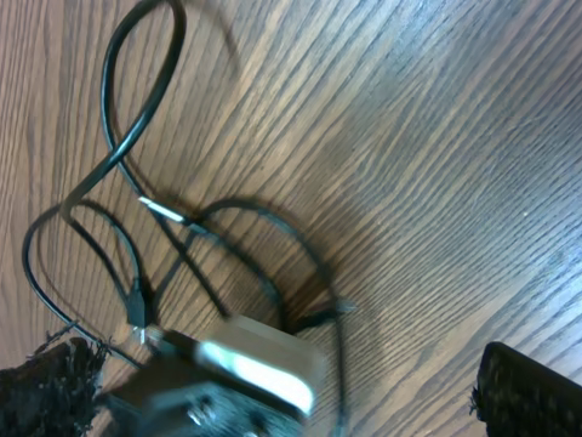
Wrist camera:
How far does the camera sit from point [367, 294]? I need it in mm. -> ~216 mm
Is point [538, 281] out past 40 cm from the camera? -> no
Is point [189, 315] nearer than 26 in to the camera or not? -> yes
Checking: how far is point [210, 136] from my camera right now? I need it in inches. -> ~8.4 in
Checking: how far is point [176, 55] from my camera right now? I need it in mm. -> ~201 mm
